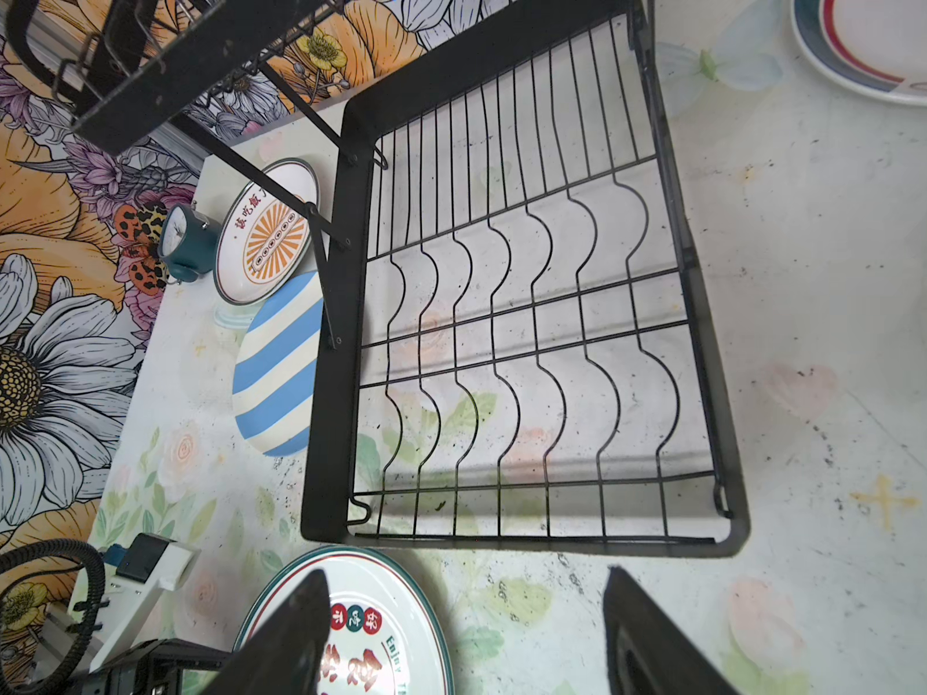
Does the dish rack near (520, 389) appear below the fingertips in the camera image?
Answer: No.
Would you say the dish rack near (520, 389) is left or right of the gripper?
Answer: Right.
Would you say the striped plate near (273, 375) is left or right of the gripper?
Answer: Left.
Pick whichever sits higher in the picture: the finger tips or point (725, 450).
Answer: Point (725, 450).
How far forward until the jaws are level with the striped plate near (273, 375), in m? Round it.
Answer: ~0.35 m.
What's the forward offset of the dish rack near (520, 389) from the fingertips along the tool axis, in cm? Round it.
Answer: ~20 cm.
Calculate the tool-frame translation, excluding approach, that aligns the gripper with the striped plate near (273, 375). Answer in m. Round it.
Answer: 0.22 m left, then 0.13 m down.
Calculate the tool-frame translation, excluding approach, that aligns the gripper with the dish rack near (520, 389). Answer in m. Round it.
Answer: 0.05 m right, then 0.06 m down.
